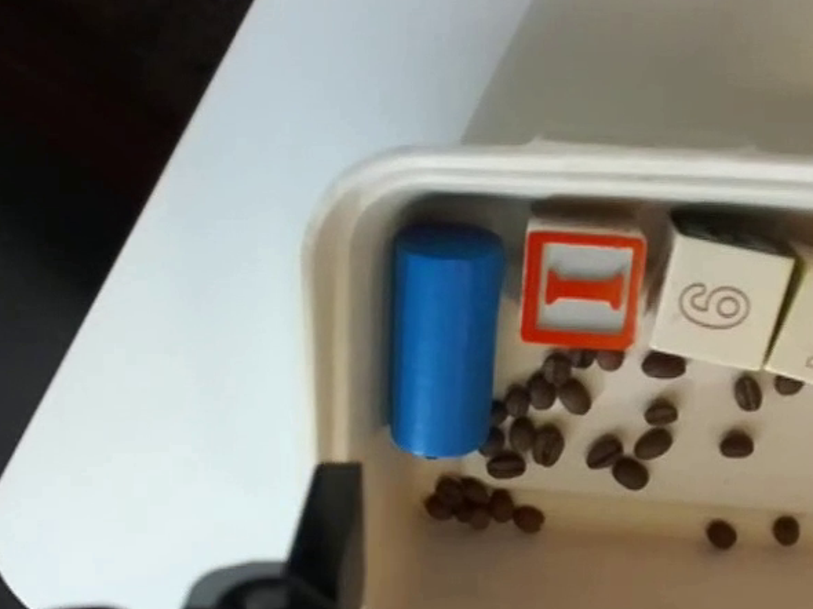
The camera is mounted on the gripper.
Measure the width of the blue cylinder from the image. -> roughly 29 millimeters
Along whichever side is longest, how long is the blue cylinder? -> Approximately 64 millimeters.
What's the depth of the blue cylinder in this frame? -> The blue cylinder sits about 259 millimeters away.
